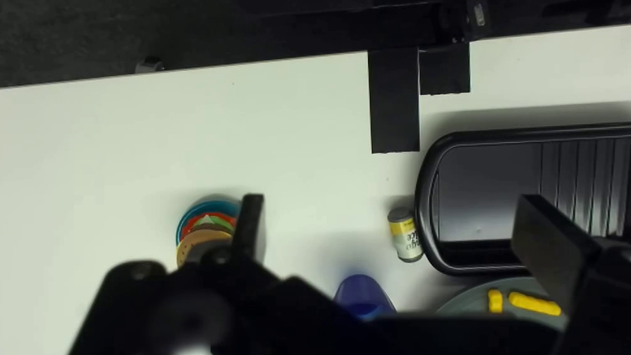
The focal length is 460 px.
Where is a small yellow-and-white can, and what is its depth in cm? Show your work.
Location: (406, 235)
Endpoints: (397, 206), (411, 262)
Span in the image = √((411 − 397)² + (262 − 206)²) = 58 px
True span ≈ 6.0 cm
Depth = focal length × true span / span in the image = 460 × 6.0 / 58 = 47.6 cm
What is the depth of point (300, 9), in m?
0.47
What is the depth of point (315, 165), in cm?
50.9
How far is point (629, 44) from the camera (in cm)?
46.1
